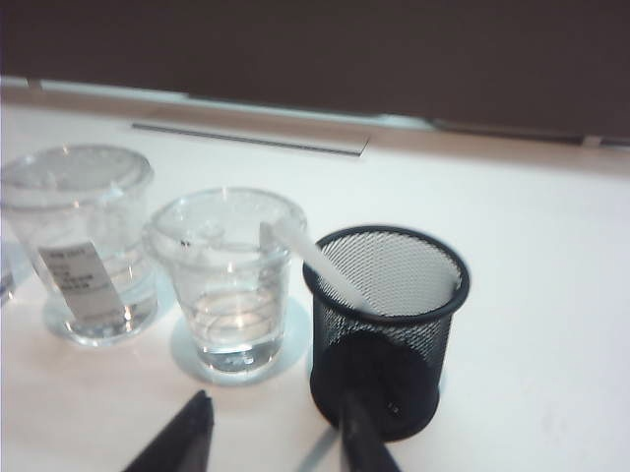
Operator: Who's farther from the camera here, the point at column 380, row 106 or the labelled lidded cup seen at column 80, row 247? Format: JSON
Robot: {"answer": "point at column 380, row 106"}
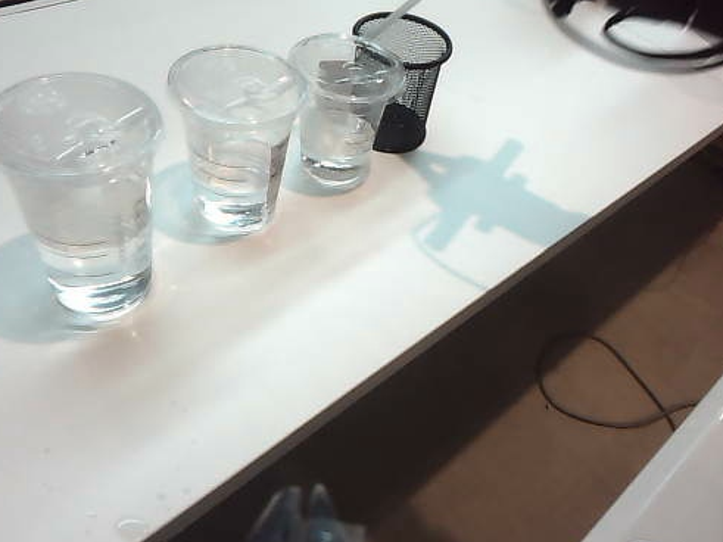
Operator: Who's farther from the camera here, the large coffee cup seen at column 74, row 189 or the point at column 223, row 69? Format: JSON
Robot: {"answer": "point at column 223, row 69"}
